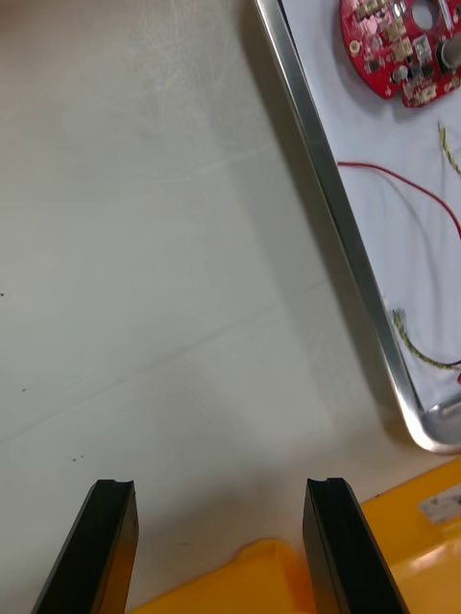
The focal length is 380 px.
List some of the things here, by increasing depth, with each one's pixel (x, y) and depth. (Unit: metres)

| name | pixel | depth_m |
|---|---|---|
| red circuit board | [383, 41] | 0.219 |
| yellow plastic bin | [423, 555] | 0.232 |
| yellow black twisted wire | [442, 130] | 0.237 |
| red wire | [375, 167] | 0.238 |
| yellow black twisted wire | [398, 316] | 0.263 |
| metal tray | [437, 429] | 0.274 |
| yellow plastic bin | [267, 577] | 0.275 |

